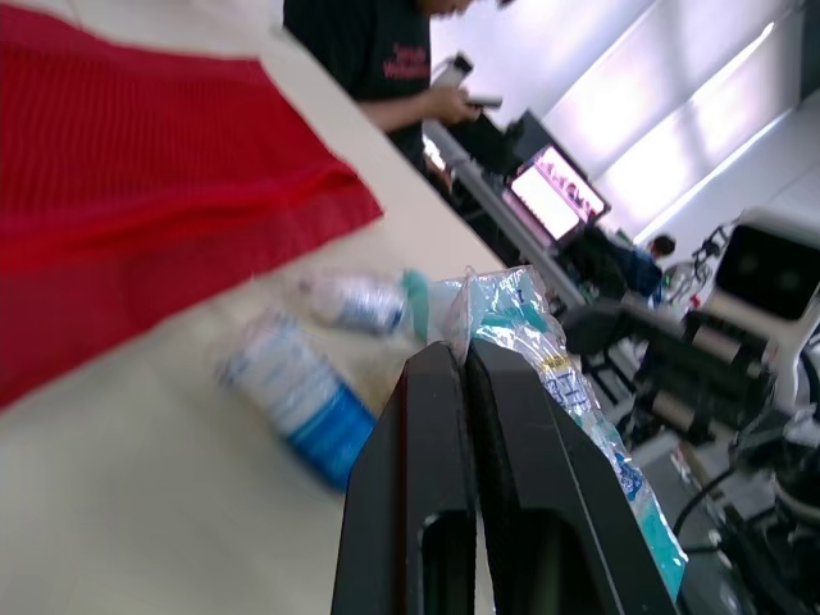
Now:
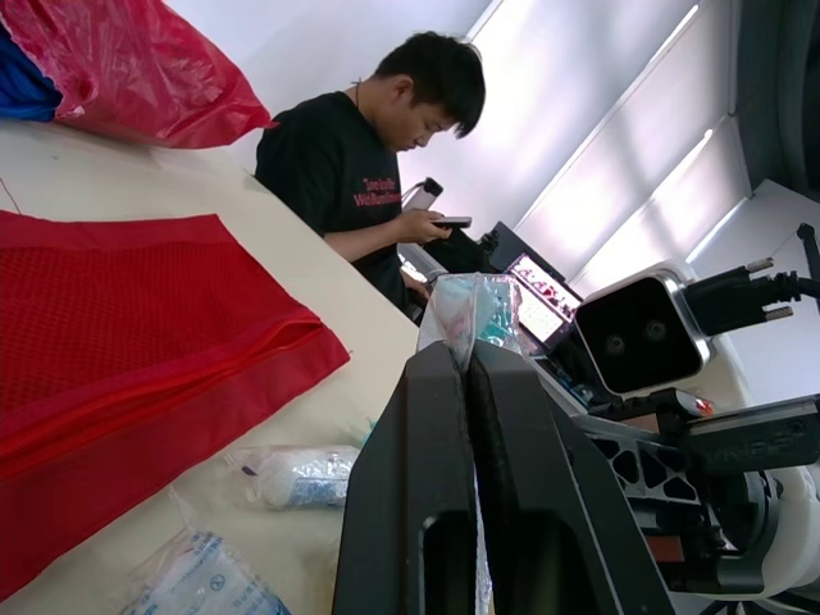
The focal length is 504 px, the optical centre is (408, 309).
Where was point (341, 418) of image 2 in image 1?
[377, 264]
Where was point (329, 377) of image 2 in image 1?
[366, 227]
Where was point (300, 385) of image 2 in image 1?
[342, 228]
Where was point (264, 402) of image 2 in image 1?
[313, 236]
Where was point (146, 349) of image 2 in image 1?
[211, 169]
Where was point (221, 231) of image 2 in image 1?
[262, 76]
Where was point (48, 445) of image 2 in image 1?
[143, 232]
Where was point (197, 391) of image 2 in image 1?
[257, 214]
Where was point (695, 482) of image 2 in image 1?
moved
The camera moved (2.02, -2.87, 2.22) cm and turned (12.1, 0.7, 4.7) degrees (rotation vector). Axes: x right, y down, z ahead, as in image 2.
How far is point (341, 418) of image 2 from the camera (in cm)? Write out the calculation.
In image 1: (377, 264)
Lens distortion: small
With the camera's turn undone = (377, 264) rotated by (-12.1, -0.7, -4.7) degrees = (371, 374)
Parallax in y = 374 − 418 = -44 px
Pixels from centre = 374 − 309 = 65 px
Depth = (focal length × move down − pixels from centre × move ahead) ÷ parallax = (504 × (-2.87) − 65 × 2.22) ÷ (-44) = (-1446.48 − 144.3) ÷ (-44) = -1590.78 ÷ (-44) = 36.2 cm
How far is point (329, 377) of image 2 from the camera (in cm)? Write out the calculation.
In image 1: (366, 227)
Lens distortion: small
With the camera's turn undone = (366, 227) rotated by (-12.1, -0.7, -4.7) degrees = (358, 338)
Parallax in y = 338 − 377 = -39 px
Pixels from centre = 338 − 309 = 29 px
Depth = (focal length × move down − pixels from centre × move ahead) ÷ parallax = (504 × (-2.87) − 29 × 2.22) ÷ (-39) = (-1446.48 − 64.38) ÷ (-39) = -1510.86 ÷ (-39) = 38.7 cm
